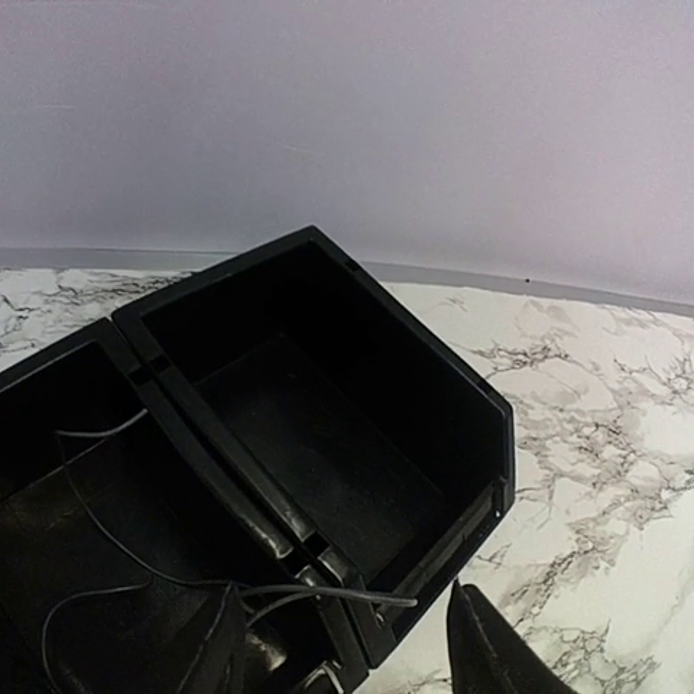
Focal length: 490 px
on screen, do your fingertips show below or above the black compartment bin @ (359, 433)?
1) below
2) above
1
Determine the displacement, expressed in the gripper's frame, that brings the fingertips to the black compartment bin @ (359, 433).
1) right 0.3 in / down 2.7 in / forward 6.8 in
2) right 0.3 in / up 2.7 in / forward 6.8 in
1
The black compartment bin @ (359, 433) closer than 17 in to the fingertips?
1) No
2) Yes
2
